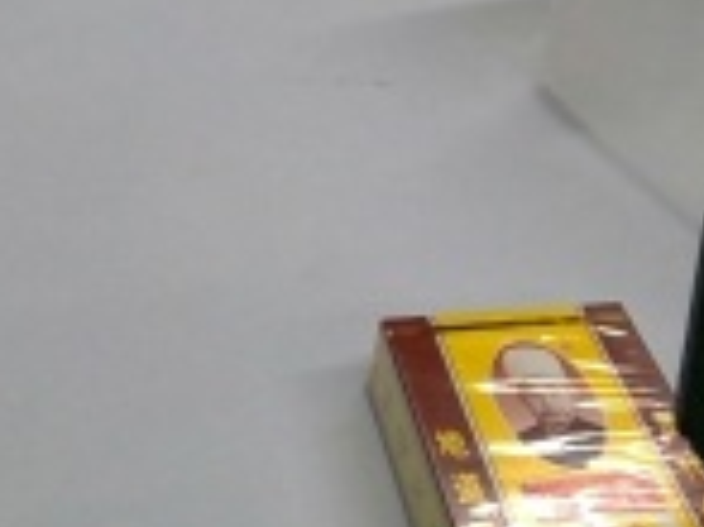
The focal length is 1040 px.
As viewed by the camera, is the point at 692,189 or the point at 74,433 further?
the point at 692,189

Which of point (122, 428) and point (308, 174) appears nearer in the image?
point (122, 428)

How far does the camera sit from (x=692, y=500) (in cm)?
21.3

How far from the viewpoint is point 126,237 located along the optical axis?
0.276m

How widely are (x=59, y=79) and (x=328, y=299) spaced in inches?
4.81

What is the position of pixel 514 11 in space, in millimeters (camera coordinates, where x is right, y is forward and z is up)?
(60, 397, 95)

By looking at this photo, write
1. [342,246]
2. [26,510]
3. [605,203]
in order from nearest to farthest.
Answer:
[26,510], [342,246], [605,203]

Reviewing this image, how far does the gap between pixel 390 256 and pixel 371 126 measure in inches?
2.31

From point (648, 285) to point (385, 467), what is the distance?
10.2cm

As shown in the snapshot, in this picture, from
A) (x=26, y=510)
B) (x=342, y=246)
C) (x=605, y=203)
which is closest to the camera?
(x=26, y=510)

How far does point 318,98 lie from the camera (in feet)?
1.103

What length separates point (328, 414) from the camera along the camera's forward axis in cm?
24.4

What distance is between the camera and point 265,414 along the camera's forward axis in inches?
9.48

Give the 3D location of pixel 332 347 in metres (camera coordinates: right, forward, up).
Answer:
(-0.005, 0.260, -0.020)

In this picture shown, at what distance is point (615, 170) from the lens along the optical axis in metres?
0.330

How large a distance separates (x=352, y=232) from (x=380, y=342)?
0.205 feet

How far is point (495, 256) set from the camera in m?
0.294

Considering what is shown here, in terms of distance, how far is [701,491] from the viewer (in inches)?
8.49

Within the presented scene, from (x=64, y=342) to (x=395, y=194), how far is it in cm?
10.9

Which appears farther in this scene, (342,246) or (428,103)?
(428,103)

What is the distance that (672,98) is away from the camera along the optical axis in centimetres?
30.2

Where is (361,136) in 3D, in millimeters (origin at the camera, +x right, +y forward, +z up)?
(2, 324, 40)

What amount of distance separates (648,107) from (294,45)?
0.389ft
